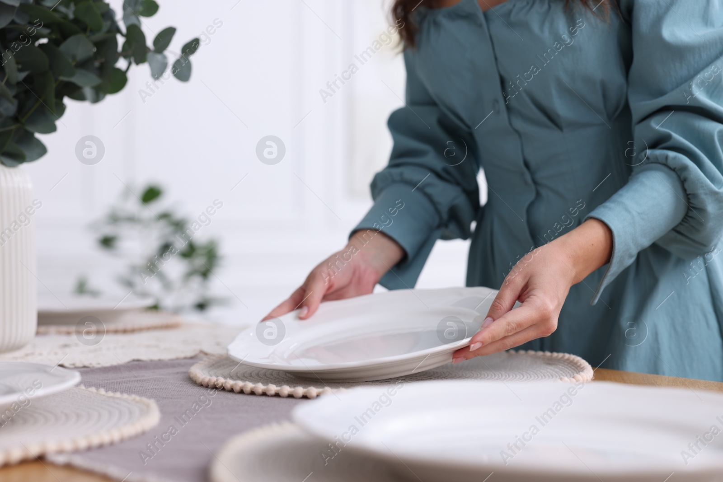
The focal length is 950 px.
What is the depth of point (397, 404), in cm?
66.2
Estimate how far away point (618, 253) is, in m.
0.959
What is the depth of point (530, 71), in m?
1.132
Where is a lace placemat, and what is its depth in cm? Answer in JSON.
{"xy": [463, 370], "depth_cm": 88.0}
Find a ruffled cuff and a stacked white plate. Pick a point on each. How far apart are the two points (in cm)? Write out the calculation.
Ruffled cuff: pixel (640, 216), depth ≈ 96.1 cm
Stacked white plate: pixel (367, 335), depth ≈ 93.6 cm
Offset across the image ≈ 30.0 cm
Depth offset = 96.1 - 93.6 = 2.5 cm
Distance = √(offset across the image² + depth offset²) = √(30.0² + 2.5²) = 30.1 cm
